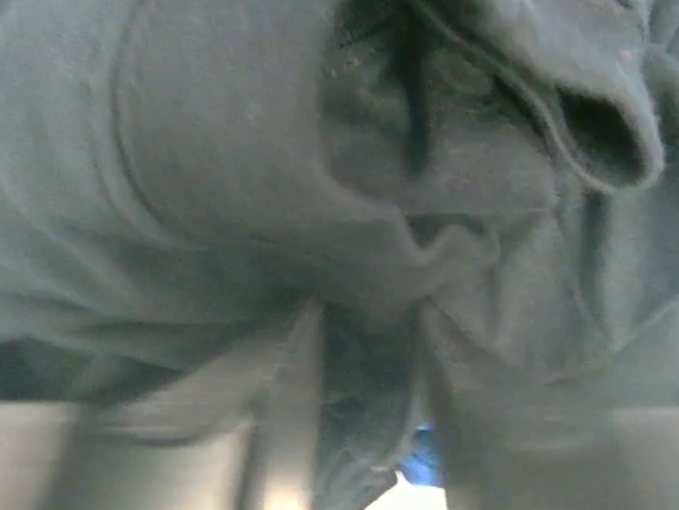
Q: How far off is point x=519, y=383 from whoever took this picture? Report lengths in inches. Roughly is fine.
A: 4 in
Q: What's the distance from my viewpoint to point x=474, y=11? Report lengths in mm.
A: 103 mm
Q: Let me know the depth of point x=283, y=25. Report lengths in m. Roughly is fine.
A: 0.09 m
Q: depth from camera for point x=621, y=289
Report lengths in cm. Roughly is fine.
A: 13 cm
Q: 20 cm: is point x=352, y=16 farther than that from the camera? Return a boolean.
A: False
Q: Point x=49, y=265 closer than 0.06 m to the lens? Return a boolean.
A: False
